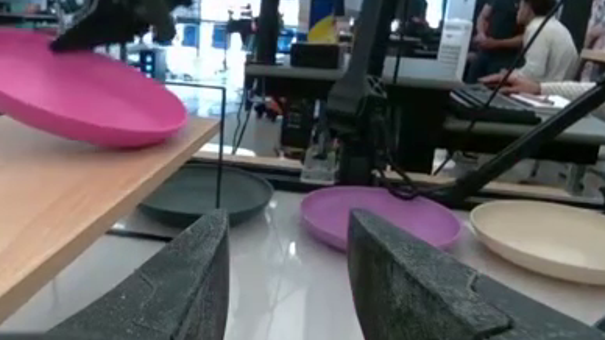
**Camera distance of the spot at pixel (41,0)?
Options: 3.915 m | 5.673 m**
3.915 m

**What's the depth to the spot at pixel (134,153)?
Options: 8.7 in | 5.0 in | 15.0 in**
15.0 in

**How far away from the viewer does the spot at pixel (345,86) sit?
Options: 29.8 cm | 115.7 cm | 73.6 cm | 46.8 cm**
73.6 cm

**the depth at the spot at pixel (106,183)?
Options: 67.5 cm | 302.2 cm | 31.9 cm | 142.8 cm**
31.9 cm

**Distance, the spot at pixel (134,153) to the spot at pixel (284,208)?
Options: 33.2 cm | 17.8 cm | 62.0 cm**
33.2 cm

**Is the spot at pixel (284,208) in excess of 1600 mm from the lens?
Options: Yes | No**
No

